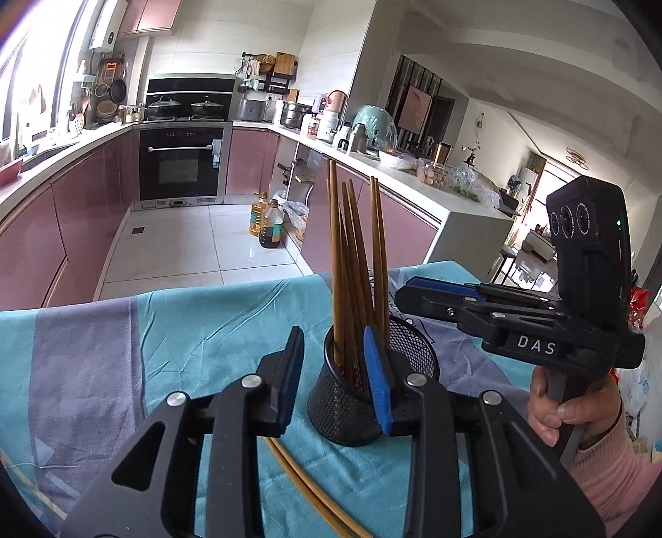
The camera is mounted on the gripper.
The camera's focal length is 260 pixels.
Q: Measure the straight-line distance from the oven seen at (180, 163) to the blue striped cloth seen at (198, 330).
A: About 2.122 m.
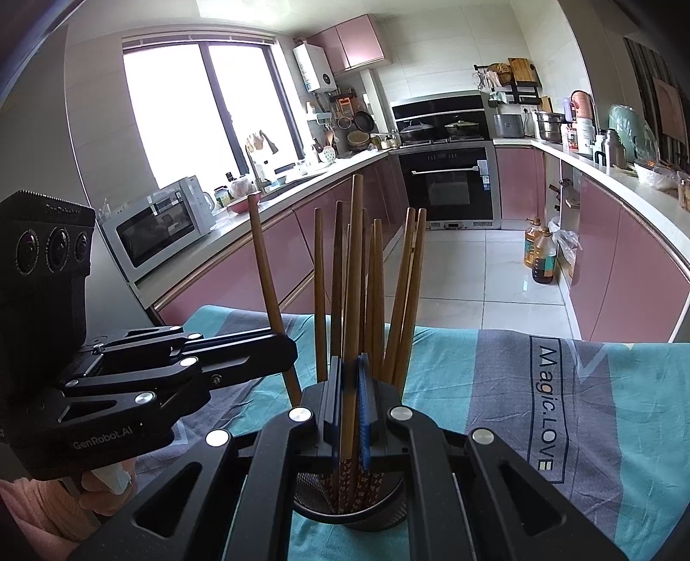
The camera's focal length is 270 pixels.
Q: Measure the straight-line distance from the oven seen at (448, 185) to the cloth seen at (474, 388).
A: About 2.161 m.
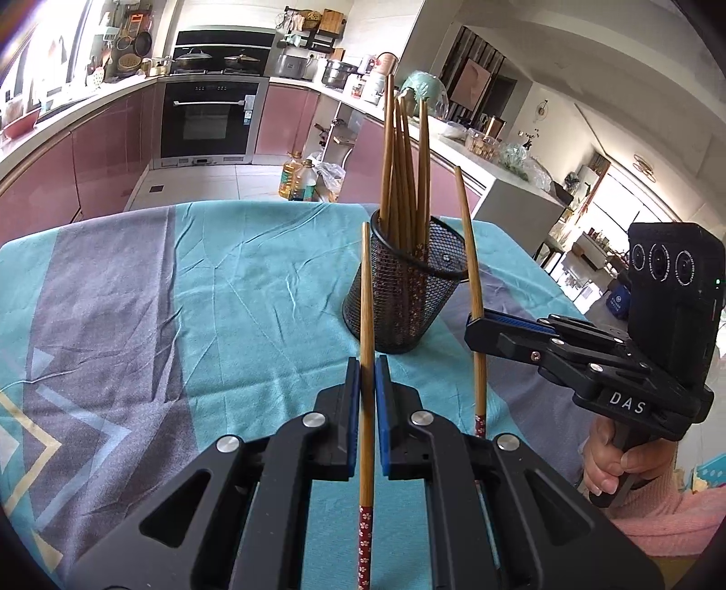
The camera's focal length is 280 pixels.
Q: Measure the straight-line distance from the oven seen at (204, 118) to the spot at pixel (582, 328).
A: About 2.411 m.
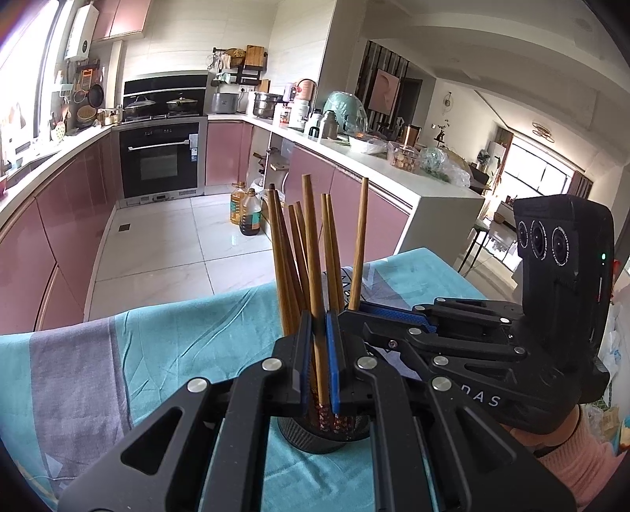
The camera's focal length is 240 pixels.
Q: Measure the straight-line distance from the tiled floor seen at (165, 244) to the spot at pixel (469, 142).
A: About 6.086 m.
